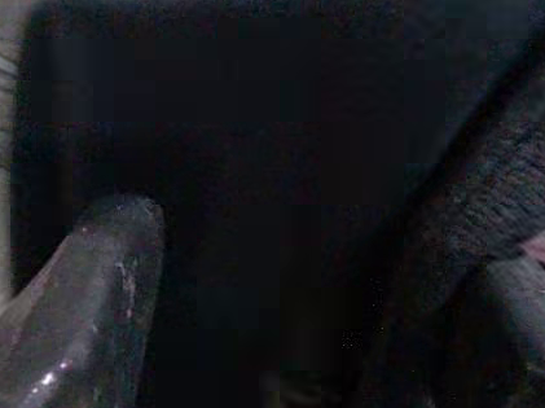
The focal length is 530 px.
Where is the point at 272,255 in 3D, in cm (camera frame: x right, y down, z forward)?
(0.0, 1.0, 9.8)

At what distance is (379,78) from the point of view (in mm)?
83

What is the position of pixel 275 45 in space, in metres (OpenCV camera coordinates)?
(0.000, -0.026, 0.087)

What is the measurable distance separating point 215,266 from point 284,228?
0.02 meters

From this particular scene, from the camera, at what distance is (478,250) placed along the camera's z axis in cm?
7.6

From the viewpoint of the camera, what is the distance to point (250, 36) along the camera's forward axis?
8.8cm

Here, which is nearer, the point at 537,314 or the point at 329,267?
the point at 537,314

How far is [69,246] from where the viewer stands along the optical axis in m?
0.08

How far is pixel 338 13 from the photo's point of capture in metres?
0.08

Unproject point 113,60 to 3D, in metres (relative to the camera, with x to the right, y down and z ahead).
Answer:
(-0.029, -0.027, 0.094)

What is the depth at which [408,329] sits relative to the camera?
8.3 cm

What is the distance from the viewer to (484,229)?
7.6 cm

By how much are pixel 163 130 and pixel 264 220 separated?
0.03 m

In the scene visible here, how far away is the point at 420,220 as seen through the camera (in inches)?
3.18

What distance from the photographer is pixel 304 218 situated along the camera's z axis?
0.09 m

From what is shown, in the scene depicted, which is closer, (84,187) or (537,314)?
(537,314)

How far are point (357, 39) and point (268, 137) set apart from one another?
0.02 m

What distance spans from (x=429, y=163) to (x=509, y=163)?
0.01m

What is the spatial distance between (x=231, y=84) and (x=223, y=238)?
0.03 meters
